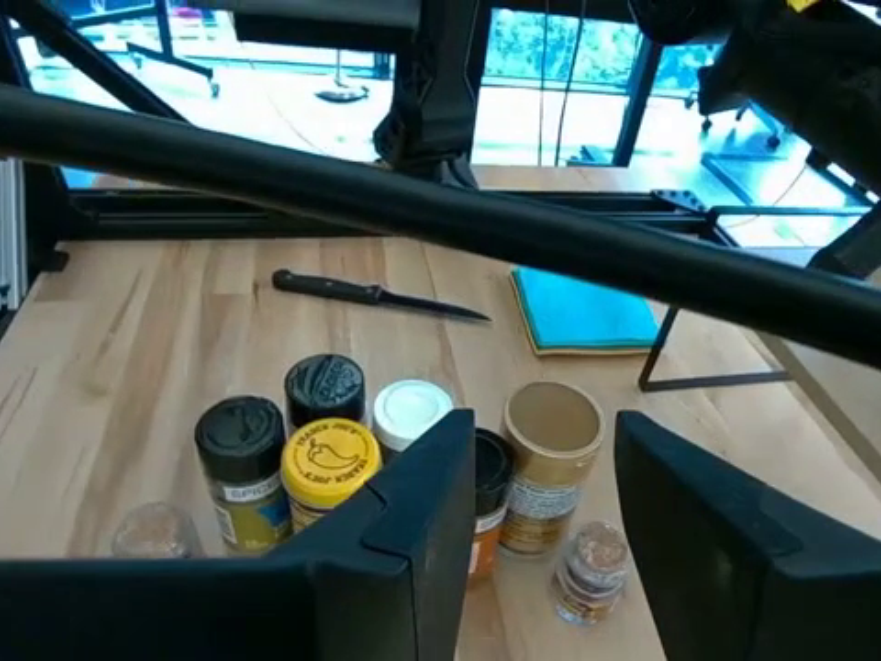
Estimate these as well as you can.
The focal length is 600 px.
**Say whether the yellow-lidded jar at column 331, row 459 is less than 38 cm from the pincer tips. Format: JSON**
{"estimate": true}

